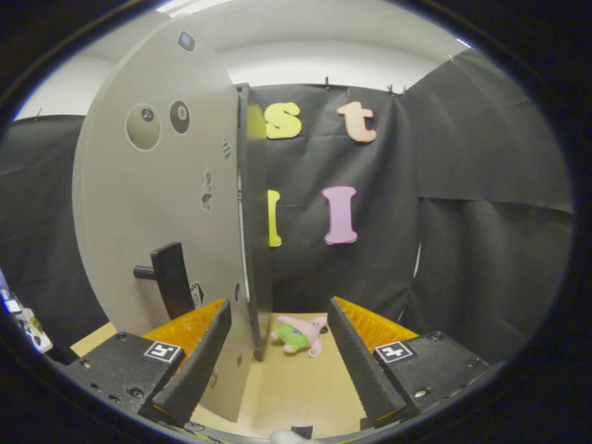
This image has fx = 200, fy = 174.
The estimated depth of the point at (421,258) from the camera is 36.0 inches.
From the point at (285,96) to the point at (282,269) it is 42.1 inches.
From the lens, the point at (273,280) is about 39.2 inches away.
The point at (296,190) is at a depth of 37.6 inches.
The z-distance from the camera to the point at (291,250) is 38.6 inches.
Along the camera's viewing axis, the point at (280,115) is 35.7 inches out.
